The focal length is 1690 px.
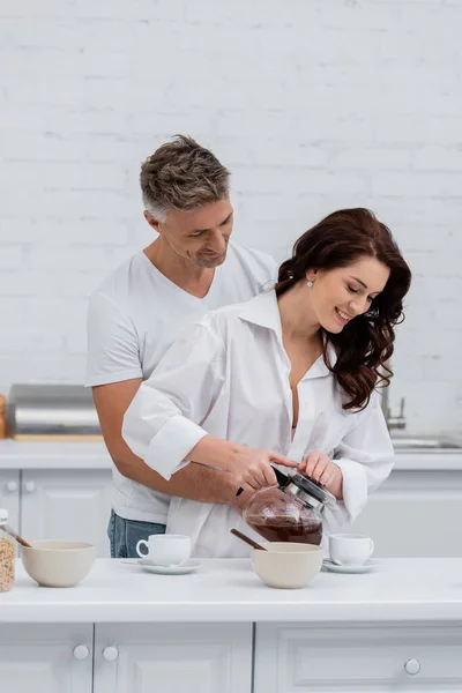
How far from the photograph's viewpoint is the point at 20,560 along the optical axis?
3.56 metres

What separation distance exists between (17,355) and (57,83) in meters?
1.08

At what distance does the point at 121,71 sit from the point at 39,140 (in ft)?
1.40

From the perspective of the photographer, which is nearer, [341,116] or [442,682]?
[442,682]

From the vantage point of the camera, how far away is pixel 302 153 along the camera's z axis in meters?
6.91

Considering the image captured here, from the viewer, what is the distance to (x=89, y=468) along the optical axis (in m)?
5.58

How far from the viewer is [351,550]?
3514 mm

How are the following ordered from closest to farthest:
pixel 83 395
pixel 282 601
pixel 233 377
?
pixel 282 601 < pixel 233 377 < pixel 83 395

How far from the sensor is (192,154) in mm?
4013

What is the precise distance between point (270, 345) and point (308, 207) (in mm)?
3147

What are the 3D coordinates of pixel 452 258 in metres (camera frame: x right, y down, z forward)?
(0.93, -0.37, 7.09)

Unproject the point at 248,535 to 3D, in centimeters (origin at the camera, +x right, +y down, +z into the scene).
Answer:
(4, 42, 379)

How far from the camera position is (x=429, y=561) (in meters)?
3.79

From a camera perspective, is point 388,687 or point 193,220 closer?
point 388,687

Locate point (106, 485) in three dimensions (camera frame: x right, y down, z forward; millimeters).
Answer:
(-415, 465, 5663)

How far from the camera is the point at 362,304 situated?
3729 mm

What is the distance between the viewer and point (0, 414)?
247 inches

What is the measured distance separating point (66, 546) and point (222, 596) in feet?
1.19

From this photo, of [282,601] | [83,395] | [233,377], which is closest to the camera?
[282,601]

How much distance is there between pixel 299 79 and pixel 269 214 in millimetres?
563

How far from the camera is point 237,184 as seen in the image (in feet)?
22.5

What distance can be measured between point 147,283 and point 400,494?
1931 millimetres

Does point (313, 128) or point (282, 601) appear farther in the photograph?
point (313, 128)
